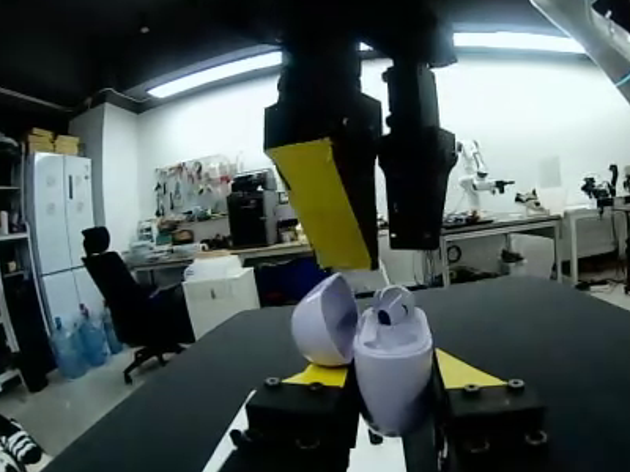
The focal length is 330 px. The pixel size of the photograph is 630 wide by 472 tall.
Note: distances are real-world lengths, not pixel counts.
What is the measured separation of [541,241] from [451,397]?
9.674 feet

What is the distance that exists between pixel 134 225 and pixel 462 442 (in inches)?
160.20

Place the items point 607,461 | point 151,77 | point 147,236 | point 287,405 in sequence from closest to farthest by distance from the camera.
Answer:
point 287,405
point 607,461
point 151,77
point 147,236

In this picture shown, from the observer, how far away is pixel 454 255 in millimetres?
2793

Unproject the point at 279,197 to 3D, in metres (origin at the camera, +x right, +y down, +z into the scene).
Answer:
(-0.342, -0.359, 3.138)

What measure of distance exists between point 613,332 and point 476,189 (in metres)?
2.425

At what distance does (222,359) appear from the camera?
0.469 m

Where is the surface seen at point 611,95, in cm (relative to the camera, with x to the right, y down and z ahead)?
(321.9, -164.5, 236.1)

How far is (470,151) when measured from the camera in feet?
8.312

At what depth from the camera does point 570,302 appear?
406 mm

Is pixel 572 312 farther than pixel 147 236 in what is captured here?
No

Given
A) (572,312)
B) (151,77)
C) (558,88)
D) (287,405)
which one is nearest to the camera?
(287,405)

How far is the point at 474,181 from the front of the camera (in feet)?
8.046

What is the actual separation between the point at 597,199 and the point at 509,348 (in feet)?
9.334

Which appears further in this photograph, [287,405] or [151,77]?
[151,77]

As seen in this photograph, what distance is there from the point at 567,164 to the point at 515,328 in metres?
3.226

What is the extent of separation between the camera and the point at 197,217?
133.30 inches

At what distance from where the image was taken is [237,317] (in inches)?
27.75

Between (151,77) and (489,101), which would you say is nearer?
(489,101)

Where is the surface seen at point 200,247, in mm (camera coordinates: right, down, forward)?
(-1105, 114, 3063)

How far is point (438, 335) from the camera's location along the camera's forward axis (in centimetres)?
42.8

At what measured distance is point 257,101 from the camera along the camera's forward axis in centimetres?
327.3

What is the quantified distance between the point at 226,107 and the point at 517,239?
3.292 m
